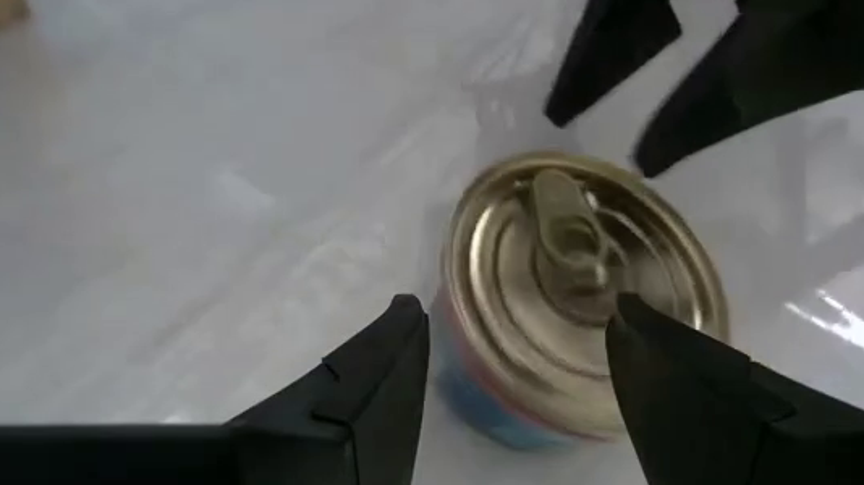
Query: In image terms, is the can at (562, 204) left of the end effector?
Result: no
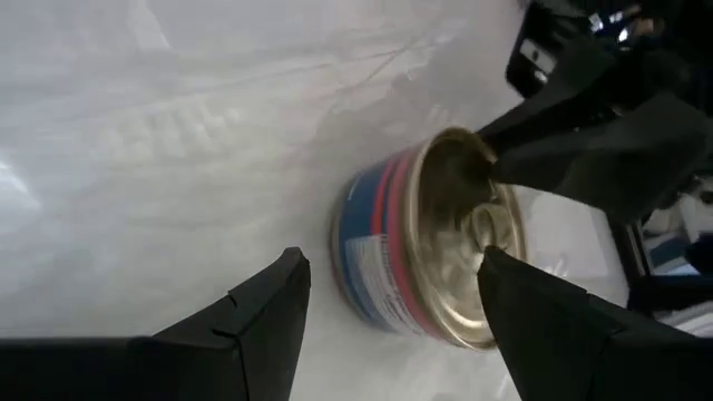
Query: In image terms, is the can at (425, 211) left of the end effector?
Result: no
